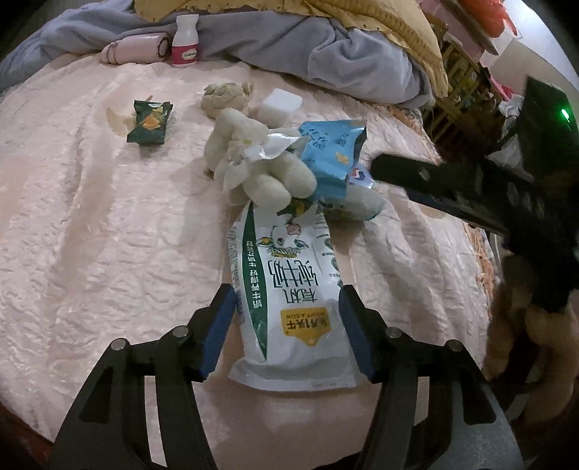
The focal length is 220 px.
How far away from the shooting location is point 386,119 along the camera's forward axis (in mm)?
326

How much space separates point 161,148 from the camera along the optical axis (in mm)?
187

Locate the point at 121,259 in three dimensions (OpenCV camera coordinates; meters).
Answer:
(-0.113, 0.016, 0.122)

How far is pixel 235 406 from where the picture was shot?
0.096 m

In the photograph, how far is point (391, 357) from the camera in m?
0.065

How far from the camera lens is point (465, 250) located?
0.222 meters

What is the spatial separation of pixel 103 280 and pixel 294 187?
0.141 metres

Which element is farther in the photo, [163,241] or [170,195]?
[170,195]

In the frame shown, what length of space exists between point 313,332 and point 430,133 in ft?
4.154

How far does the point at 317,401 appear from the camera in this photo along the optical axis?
4.18 inches

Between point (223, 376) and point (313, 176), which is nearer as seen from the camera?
point (223, 376)

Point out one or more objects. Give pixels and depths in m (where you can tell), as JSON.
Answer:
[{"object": "white block", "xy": [280, 105], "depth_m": 0.226}, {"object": "dark green wrapper", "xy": [148, 123], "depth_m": 0.168}, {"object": "white-and-red bottle", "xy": [185, 42]}, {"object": "cream plush toy", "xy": [253, 162], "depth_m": 0.129}, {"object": "pink roll", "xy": [133, 49]}, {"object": "white milk pouch", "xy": [290, 307], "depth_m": 0.112}]

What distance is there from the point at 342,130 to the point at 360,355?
17.2 cm

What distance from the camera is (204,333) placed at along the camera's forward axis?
76 millimetres

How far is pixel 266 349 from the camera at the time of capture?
9.8 cm

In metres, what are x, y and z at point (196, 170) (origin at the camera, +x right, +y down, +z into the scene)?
(-0.081, -0.060, 0.184)

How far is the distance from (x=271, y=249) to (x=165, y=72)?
1.171ft

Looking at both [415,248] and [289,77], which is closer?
[415,248]
